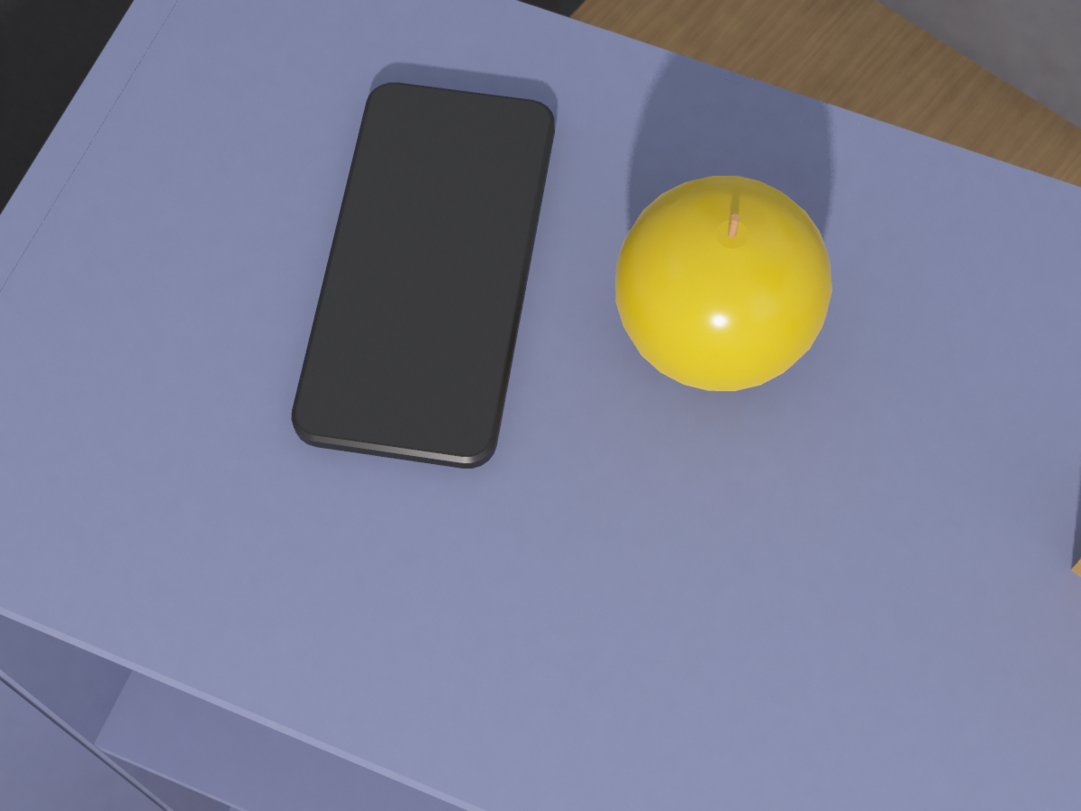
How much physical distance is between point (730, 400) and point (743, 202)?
0.07 meters

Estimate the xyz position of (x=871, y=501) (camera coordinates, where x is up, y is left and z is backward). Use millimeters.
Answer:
(-31, -107, -533)

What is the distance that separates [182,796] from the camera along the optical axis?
0.99m

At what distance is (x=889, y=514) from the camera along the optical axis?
0.53m

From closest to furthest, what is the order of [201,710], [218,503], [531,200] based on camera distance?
[218,503]
[531,200]
[201,710]

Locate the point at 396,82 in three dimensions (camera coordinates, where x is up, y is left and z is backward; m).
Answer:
(0.116, 0.052, -0.593)

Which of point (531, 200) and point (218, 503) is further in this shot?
point (531, 200)

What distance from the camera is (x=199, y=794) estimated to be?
102.1cm

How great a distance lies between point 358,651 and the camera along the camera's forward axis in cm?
51.5

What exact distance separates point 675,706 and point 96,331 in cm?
23.3

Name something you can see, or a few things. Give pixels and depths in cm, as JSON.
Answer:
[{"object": "phone", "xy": [426, 277], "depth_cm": 55.9}]

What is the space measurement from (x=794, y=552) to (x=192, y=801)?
0.60 meters

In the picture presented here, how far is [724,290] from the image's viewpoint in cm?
49.7

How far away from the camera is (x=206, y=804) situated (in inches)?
41.14

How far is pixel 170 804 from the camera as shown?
3.186 ft

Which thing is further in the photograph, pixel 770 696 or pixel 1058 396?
pixel 1058 396

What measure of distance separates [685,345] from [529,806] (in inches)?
5.81

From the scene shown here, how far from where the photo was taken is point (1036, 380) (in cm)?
55.0
